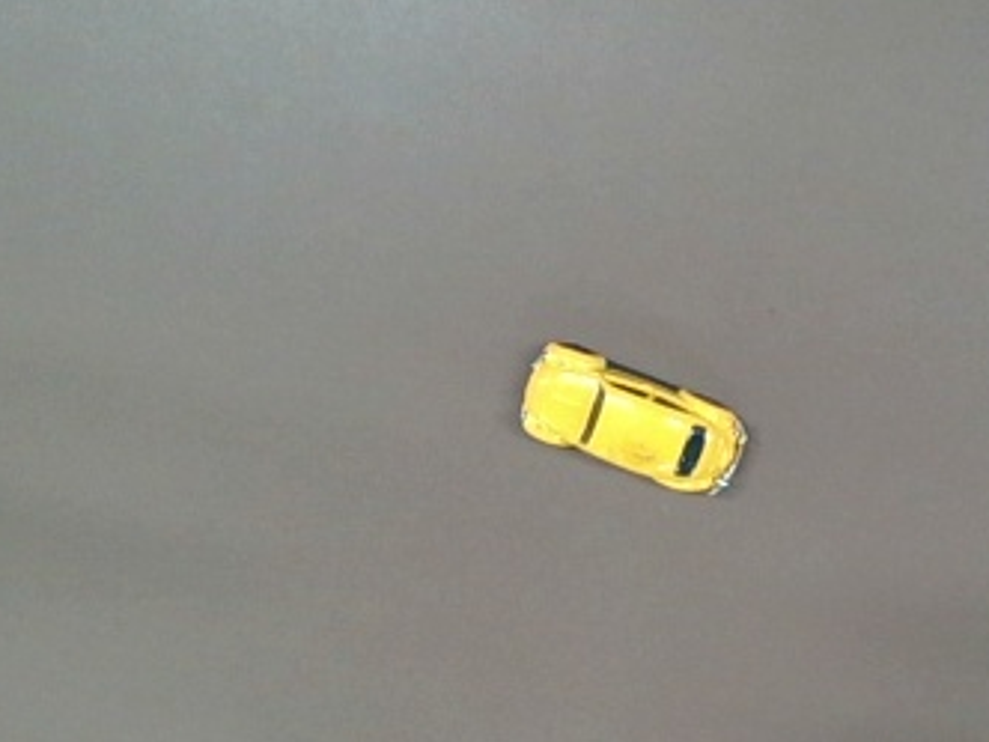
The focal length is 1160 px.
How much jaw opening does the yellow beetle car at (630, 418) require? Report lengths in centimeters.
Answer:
4.4 centimeters
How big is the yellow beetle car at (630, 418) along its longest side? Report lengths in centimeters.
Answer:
10.7 centimeters
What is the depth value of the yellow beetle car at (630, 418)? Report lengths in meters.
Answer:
0.545 meters
